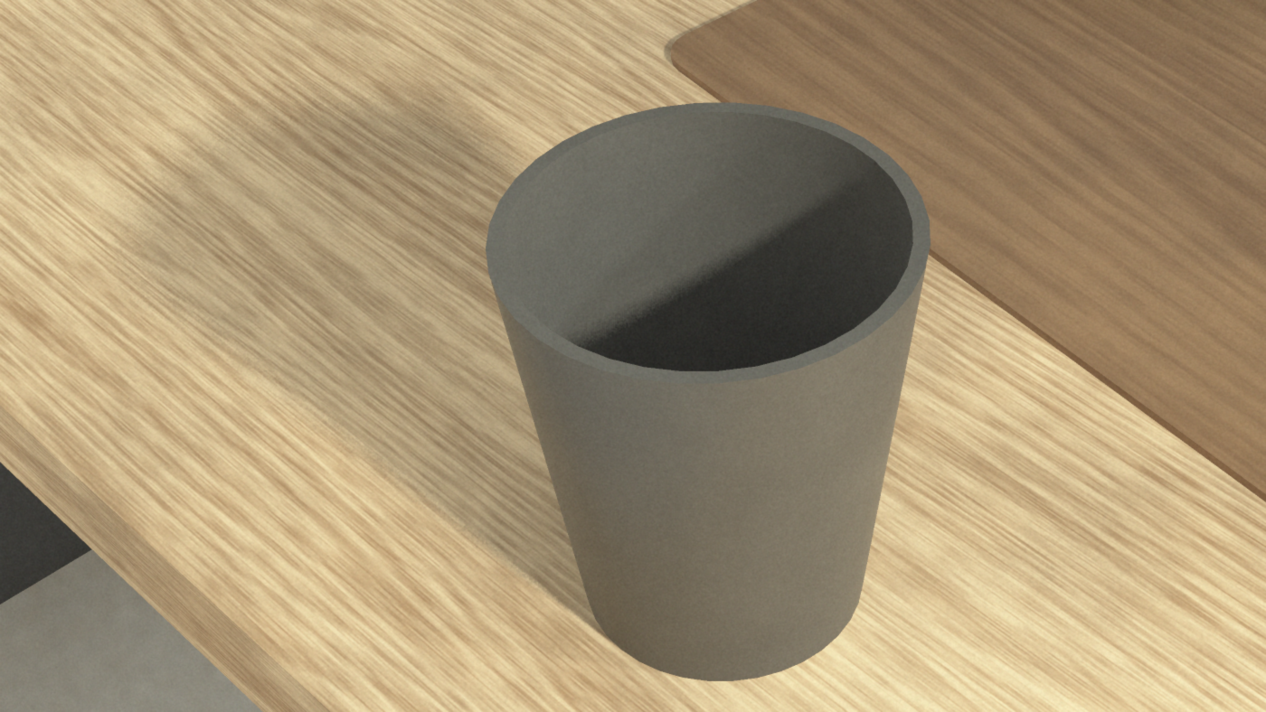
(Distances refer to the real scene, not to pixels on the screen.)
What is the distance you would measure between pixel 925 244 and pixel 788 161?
0.143ft

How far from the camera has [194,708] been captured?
1757mm

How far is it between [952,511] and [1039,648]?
0.040 meters

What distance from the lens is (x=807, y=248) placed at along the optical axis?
0.497 meters

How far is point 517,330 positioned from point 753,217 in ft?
0.226

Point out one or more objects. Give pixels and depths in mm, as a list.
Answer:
- cup (713, 277): 508 mm

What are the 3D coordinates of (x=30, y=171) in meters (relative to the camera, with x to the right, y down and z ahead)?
(-0.145, -0.044, 0.632)

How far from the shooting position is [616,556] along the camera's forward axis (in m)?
0.479

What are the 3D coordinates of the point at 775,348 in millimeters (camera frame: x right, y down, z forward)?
(28, -2, 514)

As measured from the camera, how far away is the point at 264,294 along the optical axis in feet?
1.944

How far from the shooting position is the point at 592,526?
47.8cm

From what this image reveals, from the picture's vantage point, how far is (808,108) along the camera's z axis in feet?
2.065

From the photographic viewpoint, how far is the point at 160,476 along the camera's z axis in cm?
55.0

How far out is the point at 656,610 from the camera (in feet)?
1.593

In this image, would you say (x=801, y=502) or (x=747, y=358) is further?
(x=747, y=358)

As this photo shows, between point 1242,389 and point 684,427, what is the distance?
0.521 feet

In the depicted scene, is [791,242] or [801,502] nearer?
[801,502]

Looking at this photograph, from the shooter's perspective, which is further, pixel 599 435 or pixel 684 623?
pixel 684 623
